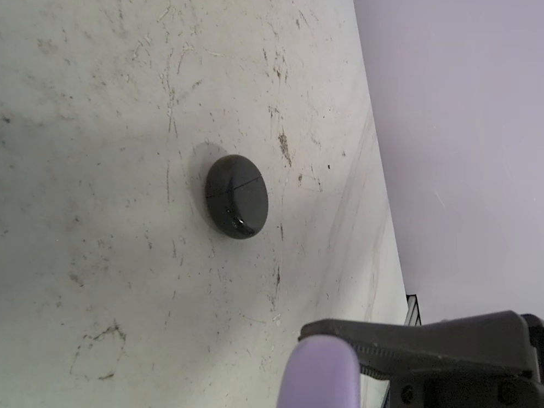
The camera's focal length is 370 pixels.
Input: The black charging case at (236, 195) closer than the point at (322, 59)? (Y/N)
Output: Y
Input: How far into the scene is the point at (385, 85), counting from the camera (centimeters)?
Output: The point at (385, 85) sits about 67.0cm away.
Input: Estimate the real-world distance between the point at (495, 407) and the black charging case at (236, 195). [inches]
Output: Straight line: 6.5in.
